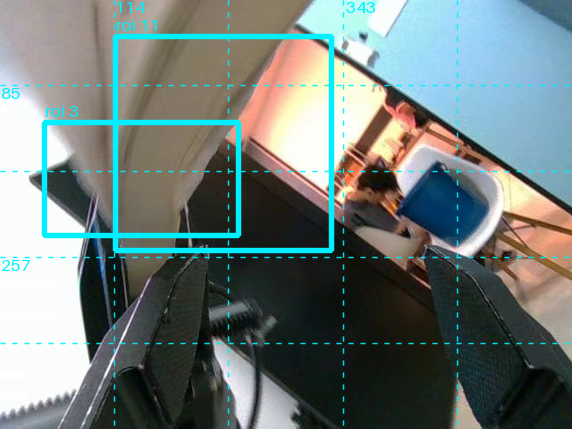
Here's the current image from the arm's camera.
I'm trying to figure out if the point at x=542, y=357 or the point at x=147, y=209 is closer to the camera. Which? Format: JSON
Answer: {"result": "point at x=542, y=357"}
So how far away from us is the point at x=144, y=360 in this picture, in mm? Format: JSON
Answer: {"result_mm": 67}
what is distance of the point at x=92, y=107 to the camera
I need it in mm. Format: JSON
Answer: {"result_mm": 78}
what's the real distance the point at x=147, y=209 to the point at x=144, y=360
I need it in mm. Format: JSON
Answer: {"result_mm": 39}
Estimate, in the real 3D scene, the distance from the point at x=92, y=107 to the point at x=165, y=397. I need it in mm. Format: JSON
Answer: {"result_mm": 62}
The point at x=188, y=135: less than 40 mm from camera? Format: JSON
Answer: {"result": false}
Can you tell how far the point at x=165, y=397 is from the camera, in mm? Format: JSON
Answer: {"result_mm": 74}
